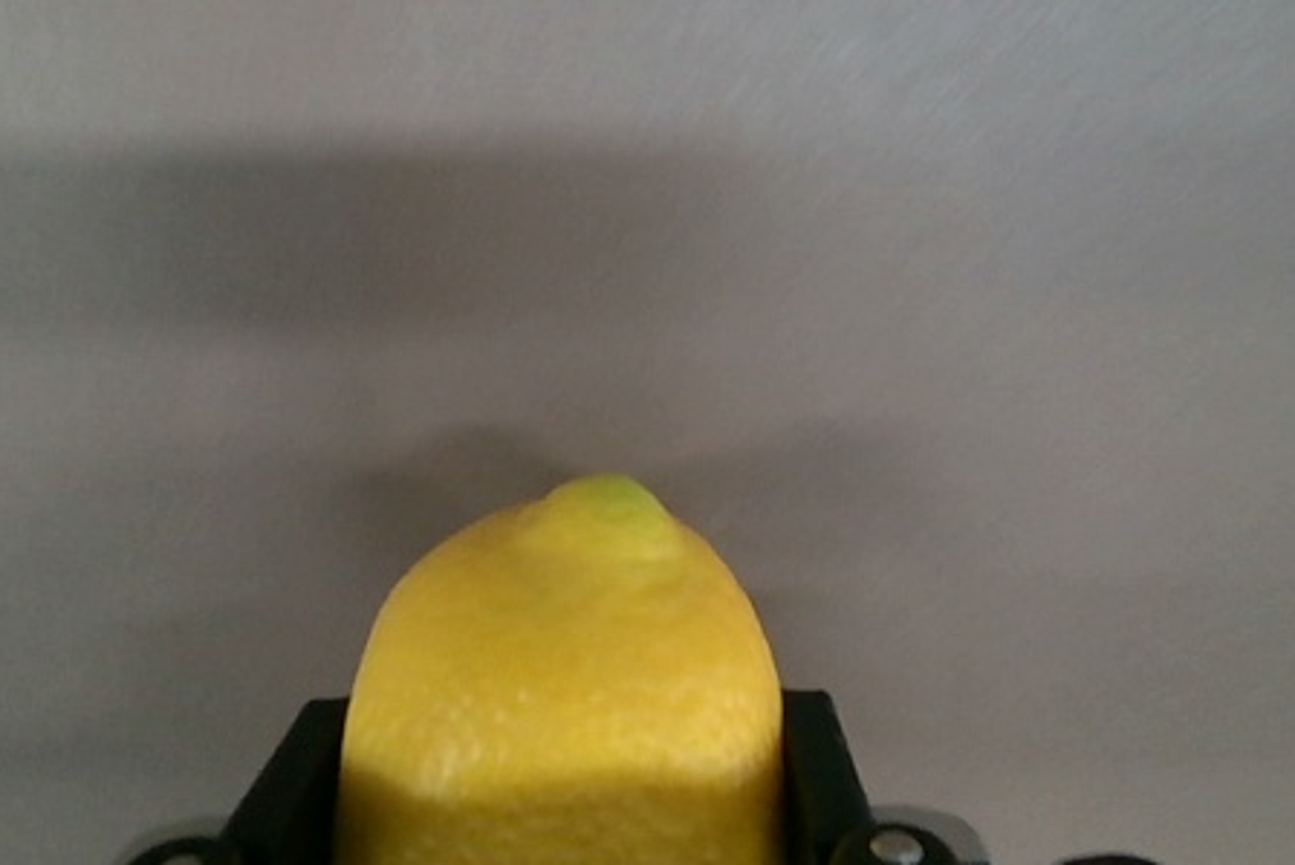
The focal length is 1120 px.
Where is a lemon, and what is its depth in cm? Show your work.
Location: (559, 788)
Endpoints: (345, 752), (779, 752)
Span in pixels = 779 - 345 = 434 px
Actual span ≈ 5.1 cm
Depth = focal length × actual span / span in pixels = 1120 × 5.1 / 434 = 13.2 cm
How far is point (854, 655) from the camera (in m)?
0.20
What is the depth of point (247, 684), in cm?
19.8
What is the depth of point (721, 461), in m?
0.19
